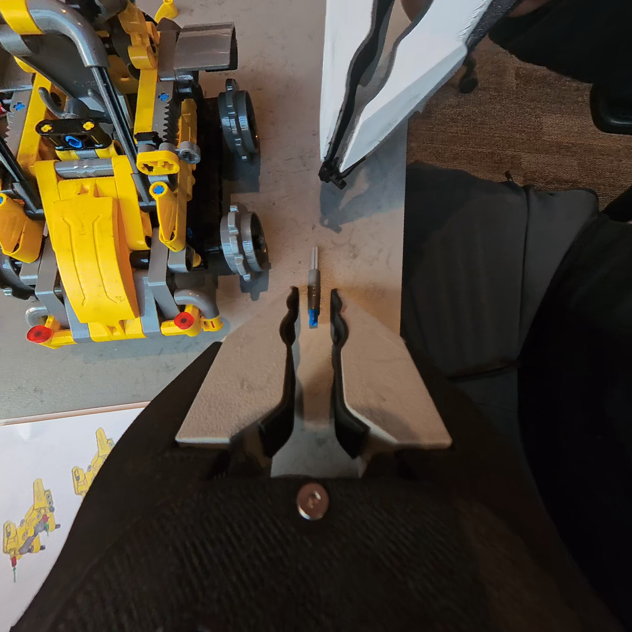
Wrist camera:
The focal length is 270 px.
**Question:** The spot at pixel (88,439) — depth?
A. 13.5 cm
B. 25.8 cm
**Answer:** A

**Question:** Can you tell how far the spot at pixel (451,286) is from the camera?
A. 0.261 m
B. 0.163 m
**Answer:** A

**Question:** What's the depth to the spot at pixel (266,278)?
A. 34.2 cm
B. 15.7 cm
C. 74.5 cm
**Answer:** B

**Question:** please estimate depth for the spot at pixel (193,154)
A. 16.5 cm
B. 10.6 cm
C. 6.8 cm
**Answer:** B

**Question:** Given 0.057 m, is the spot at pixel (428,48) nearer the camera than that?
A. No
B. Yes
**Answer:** A

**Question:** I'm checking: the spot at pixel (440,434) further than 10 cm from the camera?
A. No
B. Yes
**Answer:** A

